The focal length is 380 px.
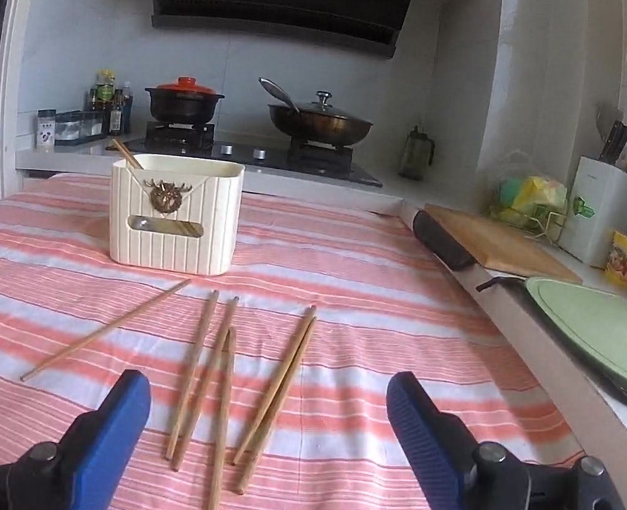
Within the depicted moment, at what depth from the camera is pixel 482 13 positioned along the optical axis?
0.921m

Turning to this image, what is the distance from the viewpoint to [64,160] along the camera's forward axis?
791 mm

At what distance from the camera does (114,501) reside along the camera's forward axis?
16.1 centimetres

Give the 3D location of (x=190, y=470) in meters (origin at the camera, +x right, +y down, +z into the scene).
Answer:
(-0.074, 0.136, 0.201)

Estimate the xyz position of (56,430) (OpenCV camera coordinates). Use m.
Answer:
(-0.171, 0.119, 0.193)

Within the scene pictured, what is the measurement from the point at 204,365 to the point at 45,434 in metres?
0.146

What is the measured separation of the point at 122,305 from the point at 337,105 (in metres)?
1.212

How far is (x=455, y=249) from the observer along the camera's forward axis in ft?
1.947

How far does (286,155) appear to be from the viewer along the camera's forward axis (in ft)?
3.722

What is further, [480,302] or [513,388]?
[480,302]

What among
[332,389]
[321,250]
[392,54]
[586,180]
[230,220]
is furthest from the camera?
[392,54]

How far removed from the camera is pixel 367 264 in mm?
588

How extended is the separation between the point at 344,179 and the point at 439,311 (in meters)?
0.576

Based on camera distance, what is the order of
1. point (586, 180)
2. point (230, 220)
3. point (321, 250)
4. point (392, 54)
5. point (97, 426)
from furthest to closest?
1. point (392, 54)
2. point (586, 180)
3. point (321, 250)
4. point (230, 220)
5. point (97, 426)

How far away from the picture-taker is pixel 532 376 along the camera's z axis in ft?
1.219

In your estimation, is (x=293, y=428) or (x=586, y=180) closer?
(x=293, y=428)

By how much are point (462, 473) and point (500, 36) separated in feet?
3.734

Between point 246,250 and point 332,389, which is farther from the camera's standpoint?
point 246,250

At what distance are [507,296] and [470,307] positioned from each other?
8.8 cm

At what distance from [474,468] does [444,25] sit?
1.548 meters

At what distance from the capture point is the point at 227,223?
445mm

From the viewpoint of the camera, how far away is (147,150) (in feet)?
3.023

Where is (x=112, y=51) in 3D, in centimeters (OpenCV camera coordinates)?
(-75.8, -81.6, 118.0)
